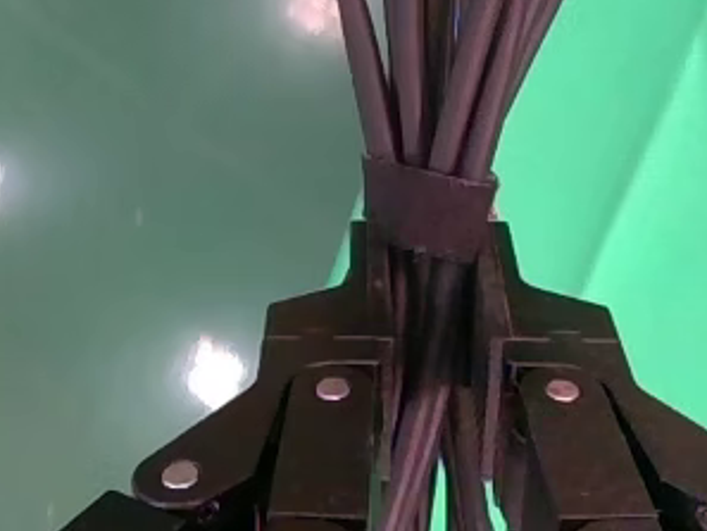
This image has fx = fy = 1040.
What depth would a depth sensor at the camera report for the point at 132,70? 54.9 centimetres.
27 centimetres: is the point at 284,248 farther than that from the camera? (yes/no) Yes.
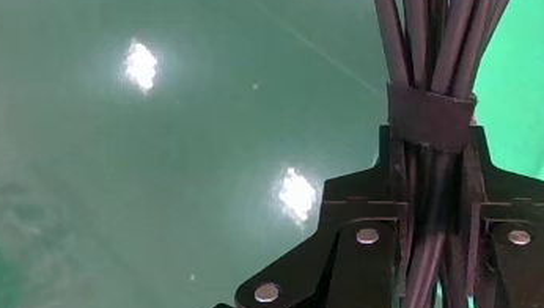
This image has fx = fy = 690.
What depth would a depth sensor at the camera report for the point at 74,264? 95.7 centimetres.
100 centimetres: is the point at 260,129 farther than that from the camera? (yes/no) No.
